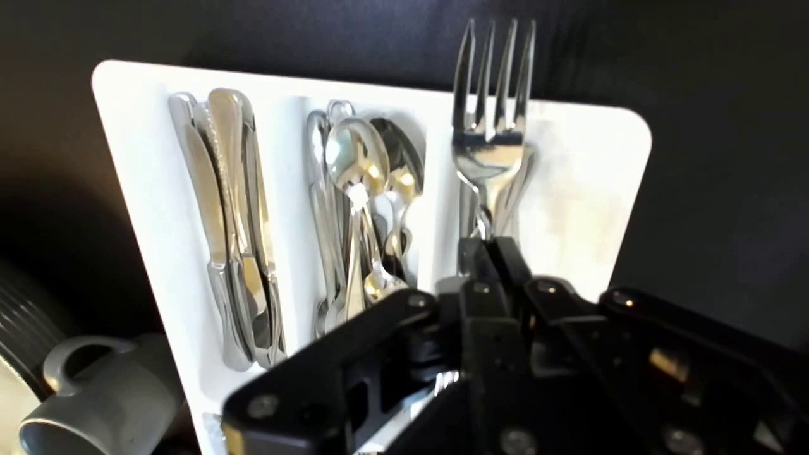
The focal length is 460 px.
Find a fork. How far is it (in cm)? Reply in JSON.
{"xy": [487, 144], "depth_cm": 17.0}
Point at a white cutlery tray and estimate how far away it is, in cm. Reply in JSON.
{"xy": [591, 139], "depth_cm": 24.4}
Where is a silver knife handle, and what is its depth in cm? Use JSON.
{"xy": [234, 349], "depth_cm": 39.1}
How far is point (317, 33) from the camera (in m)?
0.258
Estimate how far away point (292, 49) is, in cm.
26.5
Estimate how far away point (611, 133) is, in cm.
20.7
